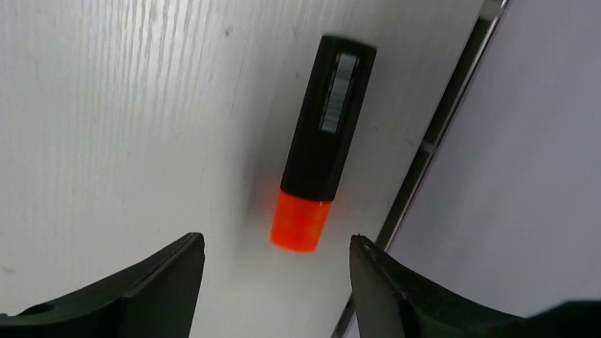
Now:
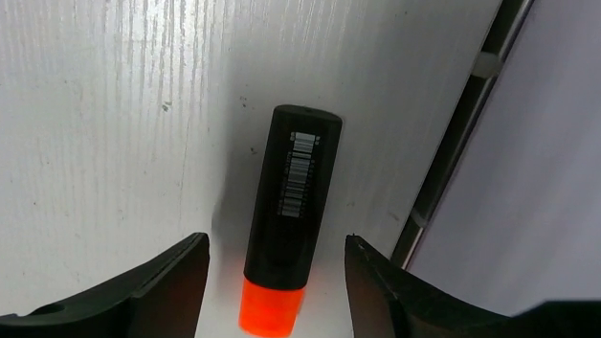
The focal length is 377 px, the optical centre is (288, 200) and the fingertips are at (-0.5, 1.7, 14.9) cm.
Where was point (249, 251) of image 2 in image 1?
[287, 166]
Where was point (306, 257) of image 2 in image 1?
[337, 172]
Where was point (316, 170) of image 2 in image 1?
[353, 91]
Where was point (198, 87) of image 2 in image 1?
[252, 15]
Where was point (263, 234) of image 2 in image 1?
[303, 147]
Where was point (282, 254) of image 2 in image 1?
[317, 167]
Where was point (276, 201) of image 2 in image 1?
[318, 115]
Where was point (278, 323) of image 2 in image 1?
[306, 234]
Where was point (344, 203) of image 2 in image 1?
[369, 126]
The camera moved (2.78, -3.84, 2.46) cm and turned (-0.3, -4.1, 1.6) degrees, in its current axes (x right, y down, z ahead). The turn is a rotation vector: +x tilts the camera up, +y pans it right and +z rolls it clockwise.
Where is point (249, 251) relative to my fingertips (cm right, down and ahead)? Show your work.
In image 1: (287, 166)
Lens distortion: small
Without the rotation = (287, 166) rotated by (0.3, 4.1, -1.6) degrees = (313, 164)
Parallax in y = 164 - 251 = -87 px
Pixels from centre = 164 - 200 = -36 px
Depth = (focal length * move down - pixels from centre * move ahead) / parallax = (377 * (-3.84) - (-36) * 2.46) / (-87) = (-1447.68 - (-88.56)) / (-87) = -1359.12 / (-87) = 15.6 cm
Right of the camera = (x - centre x) * depth / focal length = (249 - 288) * 15.6 / 377 = -1.6 cm
Down from the camera = (y - centre y) * depth / focal length = (251 - 200) * 15.6 / 377 = 2.1 cm
Offset = (right, down, depth) - fingertips = (-1.6, 2.1, 15.6) - (-0.5, 1.7, 14.9) = (-1.1, 0.4, 0.7) cm
Is that point where the fingertips would close? yes
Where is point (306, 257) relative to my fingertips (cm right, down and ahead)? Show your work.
In image 1: (337, 172)
Lens distortion: small
Without the rotation = (337, 172) rotated by (0.3, 4.1, -1.6) degrees = (364, 168)
Parallax in y = 168 - 257 = -89 px
Pixels from centre = 168 - 200 = -32 px
Depth = (focal length * move down - pixels from centre * move ahead) / parallax = (377 * (-3.84) - (-32) * 2.46) / (-89) = (-1447.68 - (-78.72)) / (-89) = -1368.96 / (-89) = 15.4 cm
Right of the camera = (x - centre x) * depth / focal length = (306 - 288) * 15.4 / 377 = 0.7 cm
Down from the camera = (y - centre y) * depth / focal length = (257 - 200) * 15.4 / 377 = 2.3 cm
Offset = (right, down, depth) - fingertips = (0.7, 2.3, 15.4) - (-0.5, 1.7, 14.9) = (1.2, 0.6, 0.5) cm
Is that point where the fingertips would close? yes
